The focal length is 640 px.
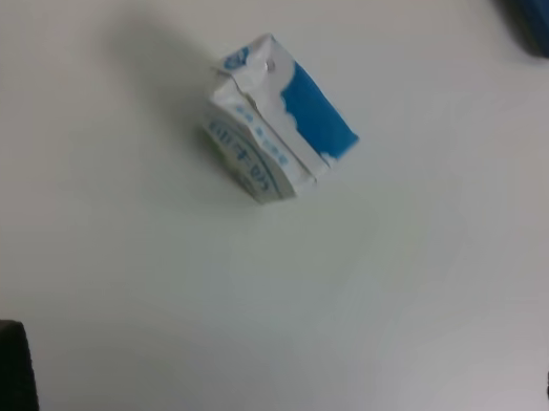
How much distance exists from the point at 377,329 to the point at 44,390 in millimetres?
195

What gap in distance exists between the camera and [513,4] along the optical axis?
41.7 centimetres

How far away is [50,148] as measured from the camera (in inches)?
14.26

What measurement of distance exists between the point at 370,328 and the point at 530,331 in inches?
4.16

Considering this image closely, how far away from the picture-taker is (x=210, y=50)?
0.381m

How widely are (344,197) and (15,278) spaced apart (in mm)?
195

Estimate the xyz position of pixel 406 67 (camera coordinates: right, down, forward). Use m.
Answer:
(0.083, -0.086, 0.403)

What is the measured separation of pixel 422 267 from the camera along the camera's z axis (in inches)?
15.69

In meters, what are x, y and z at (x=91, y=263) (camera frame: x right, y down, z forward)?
(-0.103, 0.033, 0.363)

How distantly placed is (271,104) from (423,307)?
18.2 centimetres

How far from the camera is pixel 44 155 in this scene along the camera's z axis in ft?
1.186

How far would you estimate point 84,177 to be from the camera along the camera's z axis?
14.36 inches

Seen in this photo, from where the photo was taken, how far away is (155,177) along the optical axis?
1.220 ft

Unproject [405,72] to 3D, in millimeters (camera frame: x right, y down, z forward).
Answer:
(82, -83, 402)

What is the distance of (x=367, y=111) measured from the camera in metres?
0.397

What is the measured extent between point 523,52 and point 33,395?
1.260 feet

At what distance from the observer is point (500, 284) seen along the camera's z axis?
1.335 feet

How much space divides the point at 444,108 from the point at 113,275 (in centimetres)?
22.6
